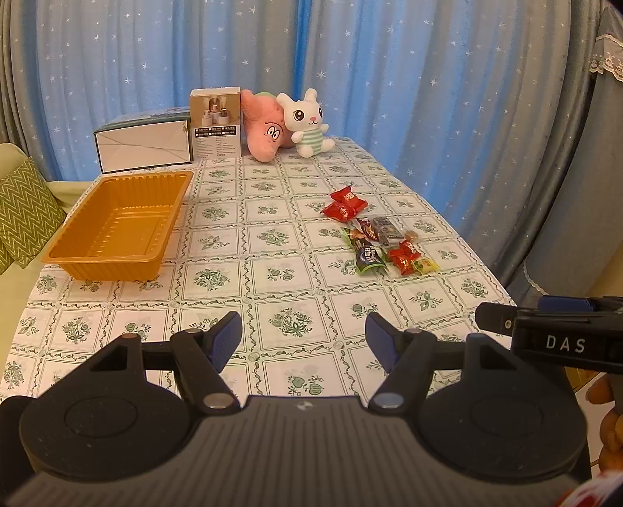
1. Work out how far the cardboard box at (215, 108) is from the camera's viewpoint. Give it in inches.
26.0in
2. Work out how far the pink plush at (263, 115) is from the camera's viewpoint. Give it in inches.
28.4in
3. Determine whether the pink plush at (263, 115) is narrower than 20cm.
yep
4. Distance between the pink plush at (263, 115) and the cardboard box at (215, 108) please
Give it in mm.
132mm
